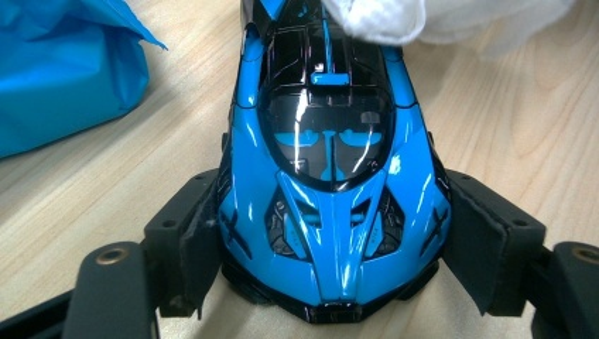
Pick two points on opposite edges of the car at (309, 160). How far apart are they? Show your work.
Actual span ≈ 6.2 cm
Edge pixels: (224, 148), (447, 180)
Span in pixels = √((447 - 224)² + (180 - 148)²) = 225 px
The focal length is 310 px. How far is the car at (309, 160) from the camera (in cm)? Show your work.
Depth = focal length · actual span / span in pixels = 310 · 6.2 / 225 = 8.5 cm
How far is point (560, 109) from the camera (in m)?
0.134
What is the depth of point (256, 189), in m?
0.079
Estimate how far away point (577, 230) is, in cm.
10.6
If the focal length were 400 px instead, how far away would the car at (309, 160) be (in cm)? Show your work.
Depth = focal length · actual span / span in pixels = 400 · 6.2 / 225 = 11.0 cm
